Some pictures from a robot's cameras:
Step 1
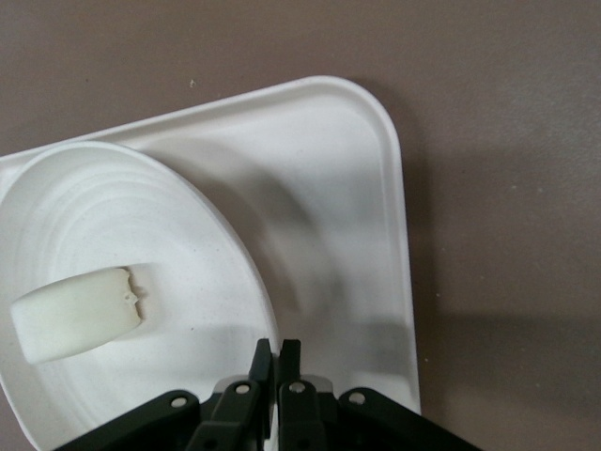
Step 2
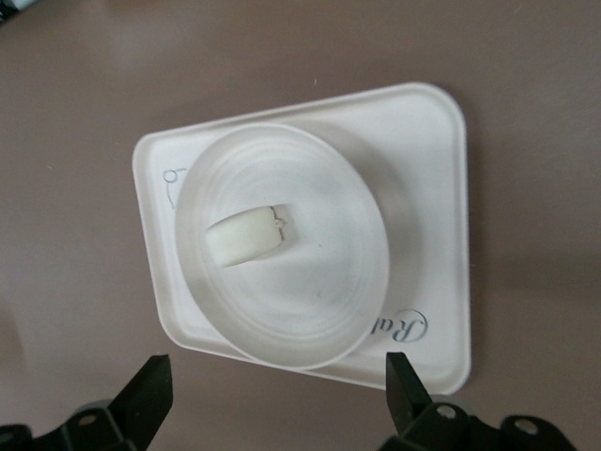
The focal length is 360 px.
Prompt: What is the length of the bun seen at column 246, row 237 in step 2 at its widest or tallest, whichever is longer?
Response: Measured end to end, the bun seen at column 246, row 237 in step 2 is approximately 6.3 centimetres.

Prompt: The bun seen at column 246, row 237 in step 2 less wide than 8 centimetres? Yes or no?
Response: yes

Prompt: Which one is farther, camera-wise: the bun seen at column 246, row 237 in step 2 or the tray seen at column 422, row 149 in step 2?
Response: Between the tray seen at column 422, row 149 in step 2 and the bun seen at column 246, row 237 in step 2, the one that lies farther from the camera is the bun.

